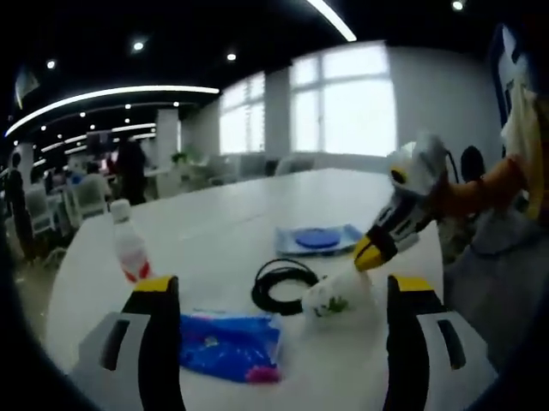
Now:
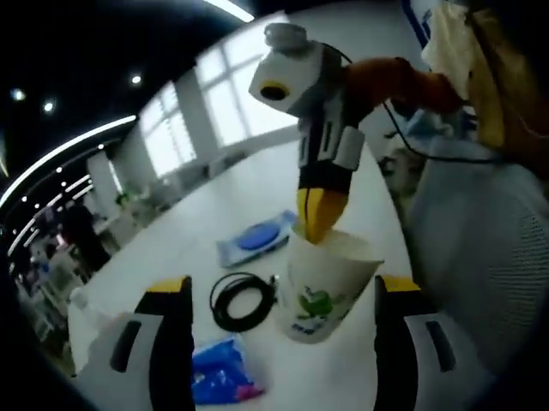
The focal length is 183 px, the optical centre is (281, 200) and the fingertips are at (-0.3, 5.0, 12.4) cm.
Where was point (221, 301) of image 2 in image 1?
[265, 281]
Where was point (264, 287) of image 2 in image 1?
[313, 283]
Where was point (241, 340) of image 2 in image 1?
[281, 320]
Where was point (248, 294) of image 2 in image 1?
[294, 285]
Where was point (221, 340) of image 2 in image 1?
[254, 315]
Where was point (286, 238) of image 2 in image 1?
[344, 249]
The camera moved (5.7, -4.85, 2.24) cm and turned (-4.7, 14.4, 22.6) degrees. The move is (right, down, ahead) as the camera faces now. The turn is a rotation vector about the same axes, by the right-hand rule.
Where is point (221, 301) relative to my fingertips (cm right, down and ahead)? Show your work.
Match in image 1: (265, 281)
Lens distortion: too large to triangulate
Depth ≈ 27.1 cm
Right of the camera ≈ -10.4 cm
Down from the camera ≈ 17.7 cm
From the fingertips = (right, down, depth) - fingertips = (-10.4, 17.7, 27.1) - (-0.3, 5.0, 12.4) = (-10.1, 12.7, 14.7) cm
Would closing now pinch that exact spot? no
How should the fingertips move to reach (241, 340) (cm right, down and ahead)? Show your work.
Match in image 1: (281, 320)
Lens distortion: too large to triangulate
Depth ≈ 19.3 cm
Right of the camera ≈ -5.5 cm
Down from the camera ≈ 19.3 cm
From the fingertips = (right, down, depth) - fingertips = (-5.5, 19.3, 19.3) - (-0.3, 5.0, 12.4) = (-5.2, 14.3, 6.9) cm
Would closing now pinch that exact spot? no
